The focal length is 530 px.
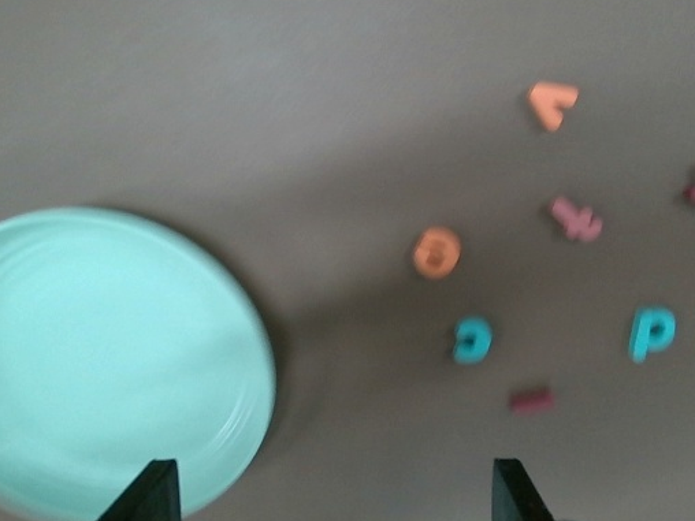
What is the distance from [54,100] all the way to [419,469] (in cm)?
31.1

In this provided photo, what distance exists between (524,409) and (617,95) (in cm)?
19.9

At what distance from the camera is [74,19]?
27.8 cm

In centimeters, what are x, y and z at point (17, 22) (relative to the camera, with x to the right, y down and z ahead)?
(-16.8, -12.1, 27.8)

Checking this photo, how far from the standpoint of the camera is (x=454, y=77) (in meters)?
0.288

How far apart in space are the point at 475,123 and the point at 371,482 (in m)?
0.240

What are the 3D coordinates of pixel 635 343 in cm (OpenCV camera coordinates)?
(18.2, 5.3, 32.5)

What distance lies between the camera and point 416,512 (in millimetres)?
360

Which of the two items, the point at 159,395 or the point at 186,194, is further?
the point at 159,395

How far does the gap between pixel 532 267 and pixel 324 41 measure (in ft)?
0.578

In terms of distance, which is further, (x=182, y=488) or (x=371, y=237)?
(x=182, y=488)

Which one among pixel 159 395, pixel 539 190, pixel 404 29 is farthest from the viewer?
pixel 159 395

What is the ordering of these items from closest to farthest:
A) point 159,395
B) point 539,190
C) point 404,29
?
1. point 404,29
2. point 539,190
3. point 159,395

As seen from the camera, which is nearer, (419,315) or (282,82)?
(282,82)

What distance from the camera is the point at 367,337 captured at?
1.070ft

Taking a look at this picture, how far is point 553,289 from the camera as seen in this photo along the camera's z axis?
0.321 meters

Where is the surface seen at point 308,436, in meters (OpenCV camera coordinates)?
(-0.025, 0.115, 0.343)

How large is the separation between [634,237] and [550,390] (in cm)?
11.0

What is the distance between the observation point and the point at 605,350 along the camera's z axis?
0.332 metres

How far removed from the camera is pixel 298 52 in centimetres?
28.4

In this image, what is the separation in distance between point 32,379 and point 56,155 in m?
0.135

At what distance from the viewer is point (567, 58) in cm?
28.6

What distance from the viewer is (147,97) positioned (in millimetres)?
288
